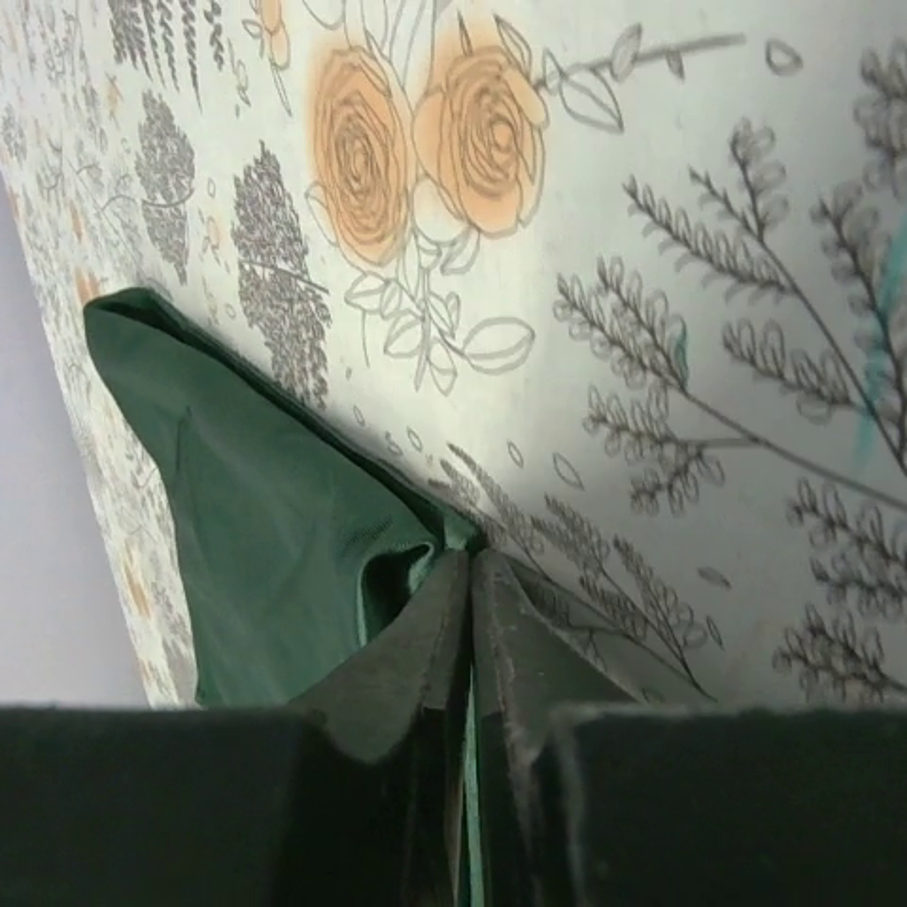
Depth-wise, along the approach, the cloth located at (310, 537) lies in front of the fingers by 3.4 cm.
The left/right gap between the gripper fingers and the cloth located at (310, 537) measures 4.0 cm left.
